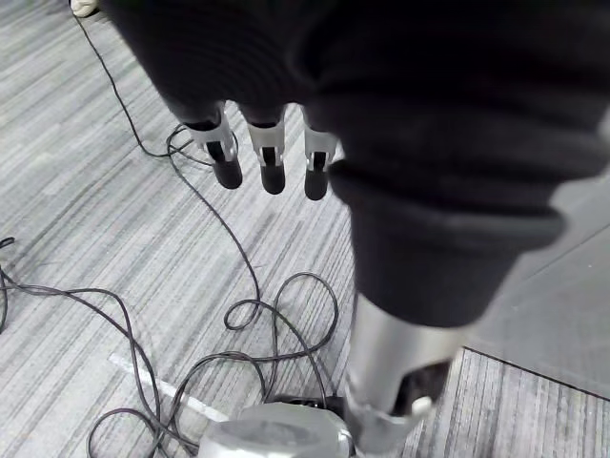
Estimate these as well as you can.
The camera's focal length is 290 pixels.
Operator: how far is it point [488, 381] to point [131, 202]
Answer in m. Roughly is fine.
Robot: My estimate is 0.82 meters.
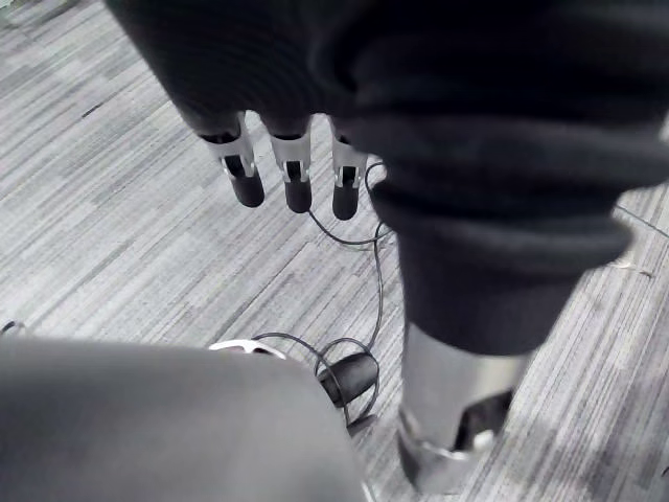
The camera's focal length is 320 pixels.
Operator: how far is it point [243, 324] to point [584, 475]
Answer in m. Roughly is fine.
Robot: My estimate is 0.61 meters.
